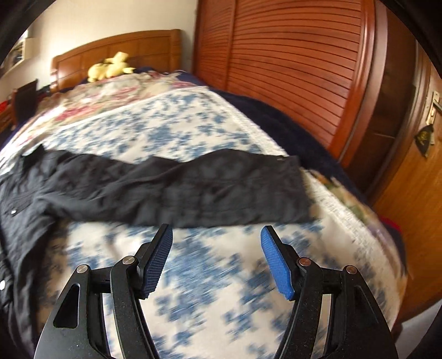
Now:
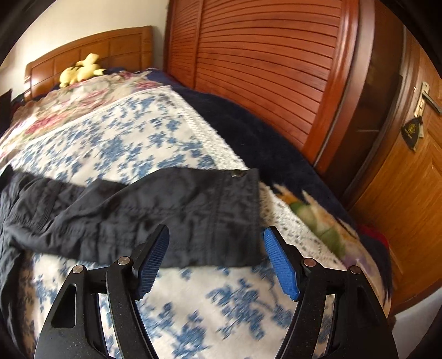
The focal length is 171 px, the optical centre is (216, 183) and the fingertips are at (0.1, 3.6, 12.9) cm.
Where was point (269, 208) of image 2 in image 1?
[308, 185]
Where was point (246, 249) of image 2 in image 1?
[298, 208]
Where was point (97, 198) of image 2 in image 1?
[156, 170]
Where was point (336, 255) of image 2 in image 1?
[362, 222]
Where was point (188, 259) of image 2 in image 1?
[252, 215]
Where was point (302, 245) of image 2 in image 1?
[336, 211]
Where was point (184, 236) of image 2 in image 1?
[248, 198]
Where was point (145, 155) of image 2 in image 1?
[197, 141]
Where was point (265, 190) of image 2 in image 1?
[303, 173]
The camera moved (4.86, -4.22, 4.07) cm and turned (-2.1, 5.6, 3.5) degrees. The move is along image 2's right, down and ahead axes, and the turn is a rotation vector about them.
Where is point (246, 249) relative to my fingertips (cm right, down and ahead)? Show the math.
Same point in image 1: (298, 208)
Lens distortion: small
Corrected for the turn = (298, 208) rotated by (2.1, -5.6, -3.5) degrees = (279, 196)
Disparity in y = 196 − 249 = -53 px
Pixels from centre = 196 − 183 = 13 px
Depth = (focal length × move down − pixels from centre × move ahead) ÷ disparity = (171 × (-4.22) − 13 × 4.07) ÷ (-53) = (-721.62 − 52.91) ÷ (-53) = -774.53 ÷ (-53) = 14.6 cm
Right of the camera ≈ 2.7 cm
Down from the camera ≈ 6.0 cm
Offset = (right, down, depth) − fingertips = (2.7, 6.0, 14.6) − (0.1, 3.6, 12.9) = (2.6, 2.4, 1.7) cm
Is that point where the fingertips would close? no
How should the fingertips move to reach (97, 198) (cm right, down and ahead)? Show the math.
Same point in image 1: (156, 170)
Lens distortion: too large to triangulate
Depth ≈ 19.3 cm
Right of the camera ≈ -16.3 cm
Down from the camera ≈ 2.1 cm
Offset = (right, down, depth) − fingertips = (-16.3, 2.1, 19.3) − (0.1, 3.6, 12.9) = (-16.4, -1.5, 6.4) cm
Is that point where the fingertips would close? no
